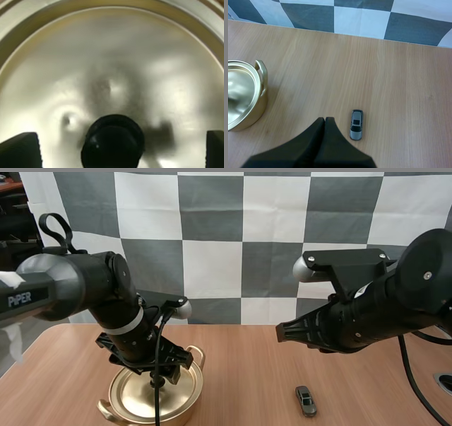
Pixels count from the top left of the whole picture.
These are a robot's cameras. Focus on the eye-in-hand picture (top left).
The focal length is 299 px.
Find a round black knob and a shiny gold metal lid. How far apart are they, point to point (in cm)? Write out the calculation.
Round black knob: at (112, 149), depth ≈ 12.1 cm
Shiny gold metal lid: at (134, 59), depth ≈ 15.2 cm
Gap across the image ≈ 3.8 cm
Depth gap = 15.2 - 12.1 = 3.1 cm
Distance = √(gap across the image² + depth gap²) = √(3.8² + 3.1²) = 4.9 cm
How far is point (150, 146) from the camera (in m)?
0.150
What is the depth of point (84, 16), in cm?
15.4
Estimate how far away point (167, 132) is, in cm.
15.2
